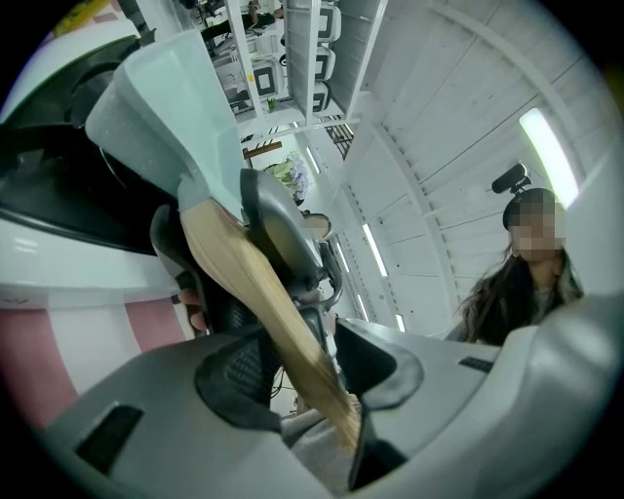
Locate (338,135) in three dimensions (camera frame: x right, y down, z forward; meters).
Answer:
(0.848, -3.595, 3.912)

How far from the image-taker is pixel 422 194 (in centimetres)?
168.1

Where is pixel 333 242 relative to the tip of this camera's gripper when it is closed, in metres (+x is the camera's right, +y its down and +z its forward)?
(0.715, -0.317, 4.654)

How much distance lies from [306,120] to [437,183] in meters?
1.678

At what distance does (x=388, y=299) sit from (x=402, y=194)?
8.818 feet

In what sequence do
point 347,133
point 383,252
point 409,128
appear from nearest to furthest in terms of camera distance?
point 409,128
point 383,252
point 347,133

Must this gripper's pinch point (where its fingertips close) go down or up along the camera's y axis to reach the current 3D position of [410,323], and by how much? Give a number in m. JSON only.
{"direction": "down", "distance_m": 1.719}

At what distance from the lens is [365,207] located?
3.387 metres

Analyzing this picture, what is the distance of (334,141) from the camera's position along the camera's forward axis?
3926 millimetres

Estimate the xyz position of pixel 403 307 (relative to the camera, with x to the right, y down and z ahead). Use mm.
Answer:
(2250, 1414, 3163)

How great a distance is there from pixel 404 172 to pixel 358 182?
1.585 metres

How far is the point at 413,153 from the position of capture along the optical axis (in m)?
1.552

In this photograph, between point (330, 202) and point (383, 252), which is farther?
point (330, 202)

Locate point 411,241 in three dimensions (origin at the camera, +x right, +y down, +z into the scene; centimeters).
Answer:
(173.7, -15.7, 227.2)

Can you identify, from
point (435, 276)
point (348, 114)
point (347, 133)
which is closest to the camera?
point (348, 114)

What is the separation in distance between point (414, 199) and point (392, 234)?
1141 millimetres

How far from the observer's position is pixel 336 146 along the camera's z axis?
3.880 m

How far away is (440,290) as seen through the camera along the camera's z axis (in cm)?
190.9

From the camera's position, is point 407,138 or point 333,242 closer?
point 407,138

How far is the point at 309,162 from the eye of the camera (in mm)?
4284

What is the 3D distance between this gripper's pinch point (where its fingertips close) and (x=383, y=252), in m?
3.626

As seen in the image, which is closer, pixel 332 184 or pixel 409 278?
pixel 409 278

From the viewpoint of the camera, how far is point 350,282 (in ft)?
15.134

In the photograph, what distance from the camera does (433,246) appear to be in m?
1.661

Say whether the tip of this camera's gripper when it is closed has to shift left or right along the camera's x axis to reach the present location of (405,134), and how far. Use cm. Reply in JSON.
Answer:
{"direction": "right", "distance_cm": 127.9}

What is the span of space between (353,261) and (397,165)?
3.325 meters

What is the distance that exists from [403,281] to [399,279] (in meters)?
0.140
